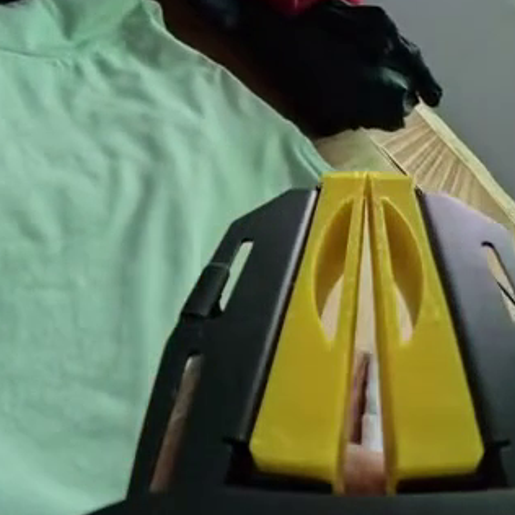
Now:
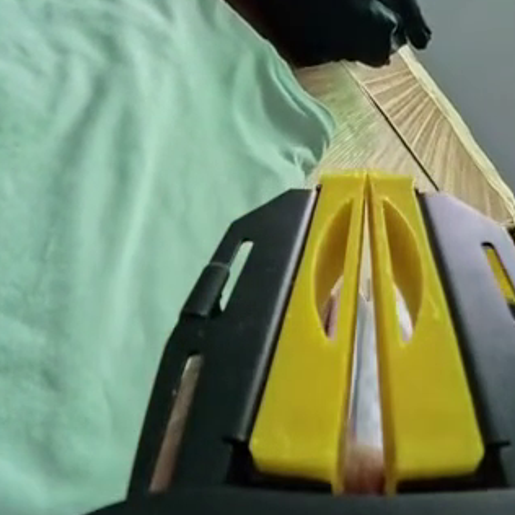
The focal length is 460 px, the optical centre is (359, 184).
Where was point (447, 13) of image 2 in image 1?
[455, 67]
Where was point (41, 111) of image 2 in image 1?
[101, 212]
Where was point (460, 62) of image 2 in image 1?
[474, 111]
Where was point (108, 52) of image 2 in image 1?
[151, 152]
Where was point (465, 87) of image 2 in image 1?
[483, 131]
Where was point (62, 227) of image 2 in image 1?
[132, 312]
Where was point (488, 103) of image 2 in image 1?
[507, 144]
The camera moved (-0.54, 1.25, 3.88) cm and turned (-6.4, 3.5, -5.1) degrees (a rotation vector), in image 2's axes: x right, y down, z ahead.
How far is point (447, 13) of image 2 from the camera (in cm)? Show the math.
Match in image 1: (455, 67)
Lens distortion: too large to triangulate
Depth by eye ≈ 239.8 cm
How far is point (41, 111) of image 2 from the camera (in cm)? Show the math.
Match in image 1: (101, 212)
Lens distortion: too large to triangulate
Depth by eye ≈ 20.4 cm
